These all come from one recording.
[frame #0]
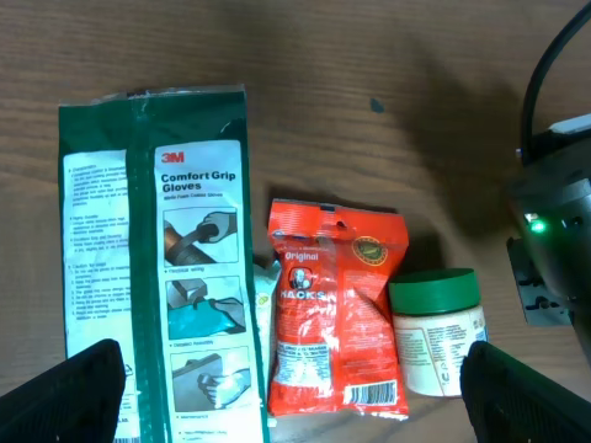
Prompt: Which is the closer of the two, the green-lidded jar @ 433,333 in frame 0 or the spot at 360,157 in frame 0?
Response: Going with the green-lidded jar @ 433,333 in frame 0.

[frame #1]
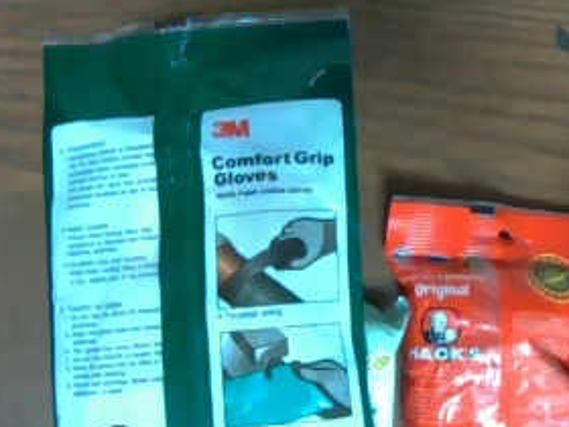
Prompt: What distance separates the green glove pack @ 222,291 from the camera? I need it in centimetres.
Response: That's 27.9 cm.

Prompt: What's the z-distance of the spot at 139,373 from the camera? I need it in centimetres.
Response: Somewhere near 28.5 cm.

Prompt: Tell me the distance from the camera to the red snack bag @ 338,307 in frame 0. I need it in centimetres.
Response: Estimated at 29.3 cm.

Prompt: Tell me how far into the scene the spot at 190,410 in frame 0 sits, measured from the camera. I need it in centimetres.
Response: Roughly 26.0 cm from the viewpoint.

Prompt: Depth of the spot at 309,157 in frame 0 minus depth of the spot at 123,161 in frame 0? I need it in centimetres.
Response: By about 5.7 cm.

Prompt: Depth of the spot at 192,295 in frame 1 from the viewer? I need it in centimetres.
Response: The depth is 28.2 cm.

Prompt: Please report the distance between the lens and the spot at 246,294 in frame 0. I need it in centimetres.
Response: About 27.2 cm.

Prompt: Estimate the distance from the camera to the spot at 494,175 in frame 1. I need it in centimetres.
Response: I'd estimate 32.2 cm.

